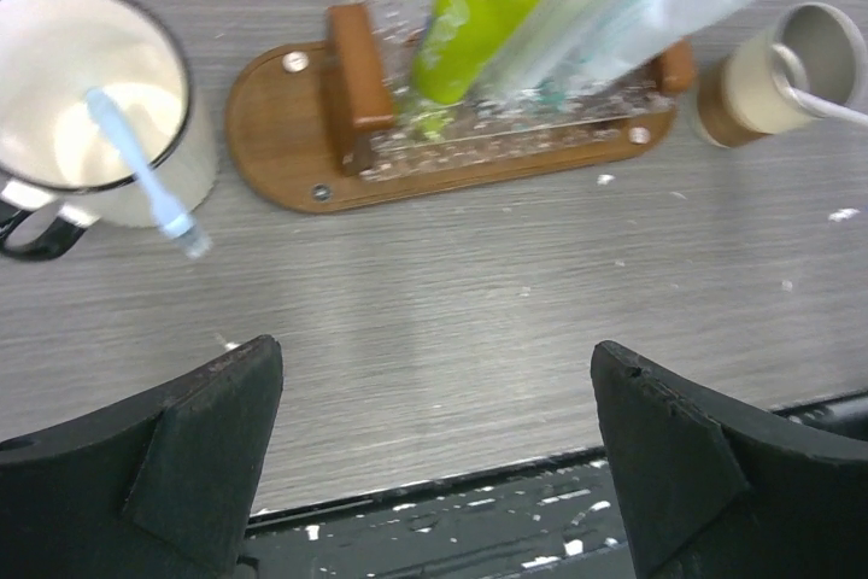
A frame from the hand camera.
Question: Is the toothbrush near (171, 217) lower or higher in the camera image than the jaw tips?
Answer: higher

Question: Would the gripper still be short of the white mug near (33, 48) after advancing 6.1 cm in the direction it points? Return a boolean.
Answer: true

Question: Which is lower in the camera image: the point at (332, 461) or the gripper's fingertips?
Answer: the point at (332, 461)

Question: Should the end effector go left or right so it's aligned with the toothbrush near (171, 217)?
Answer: left

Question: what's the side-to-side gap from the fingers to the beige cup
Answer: right 26.3 cm

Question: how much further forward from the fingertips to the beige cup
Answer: 28.5 cm

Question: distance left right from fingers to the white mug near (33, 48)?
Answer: left 17.3 cm

